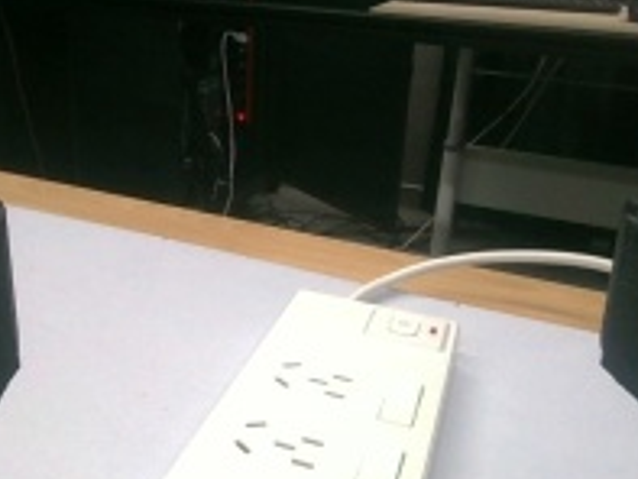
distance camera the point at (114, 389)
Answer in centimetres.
33.1
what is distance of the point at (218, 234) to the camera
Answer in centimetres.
53.5
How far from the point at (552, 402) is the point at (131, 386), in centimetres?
20.1
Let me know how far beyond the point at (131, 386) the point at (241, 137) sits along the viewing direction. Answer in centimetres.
190.8
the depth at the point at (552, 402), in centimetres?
35.7
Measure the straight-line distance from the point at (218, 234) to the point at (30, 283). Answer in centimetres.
15.9
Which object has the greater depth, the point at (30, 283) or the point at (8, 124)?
point at (8, 124)
